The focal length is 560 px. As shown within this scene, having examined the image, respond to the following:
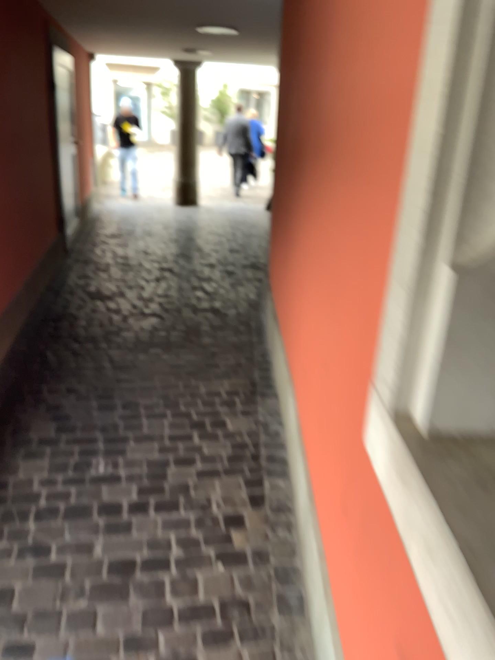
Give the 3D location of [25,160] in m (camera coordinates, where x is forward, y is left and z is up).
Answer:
(3.62, 1.43, 1.06)

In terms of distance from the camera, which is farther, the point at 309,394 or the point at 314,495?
the point at 309,394

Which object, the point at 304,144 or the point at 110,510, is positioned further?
the point at 304,144

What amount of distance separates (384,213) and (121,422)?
184 cm

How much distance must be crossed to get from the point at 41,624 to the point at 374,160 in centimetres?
146

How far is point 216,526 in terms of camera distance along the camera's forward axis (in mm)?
1924

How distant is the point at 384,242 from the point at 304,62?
1.86 m

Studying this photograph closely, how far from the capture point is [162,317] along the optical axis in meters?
3.84

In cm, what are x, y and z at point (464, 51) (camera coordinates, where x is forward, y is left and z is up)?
(75, -29, 36)

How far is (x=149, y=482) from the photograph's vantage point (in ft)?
7.00

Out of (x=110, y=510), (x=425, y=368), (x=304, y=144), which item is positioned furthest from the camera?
(x=304, y=144)

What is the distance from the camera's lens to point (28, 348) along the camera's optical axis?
3246 millimetres

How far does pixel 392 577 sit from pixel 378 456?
0.19 metres

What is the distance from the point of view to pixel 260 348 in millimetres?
3453

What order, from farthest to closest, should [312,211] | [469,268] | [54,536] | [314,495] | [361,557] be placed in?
[312,211], [54,536], [314,495], [361,557], [469,268]

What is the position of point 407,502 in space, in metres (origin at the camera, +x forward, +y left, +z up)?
(0.77, -0.22, -0.25)

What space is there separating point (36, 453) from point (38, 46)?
3177 millimetres

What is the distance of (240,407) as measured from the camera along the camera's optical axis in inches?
108

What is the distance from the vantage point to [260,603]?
1622mm

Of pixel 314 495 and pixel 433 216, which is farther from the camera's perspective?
pixel 314 495

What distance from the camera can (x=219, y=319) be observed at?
12.7 feet

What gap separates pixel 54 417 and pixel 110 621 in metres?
1.19

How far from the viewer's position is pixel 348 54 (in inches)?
59.8
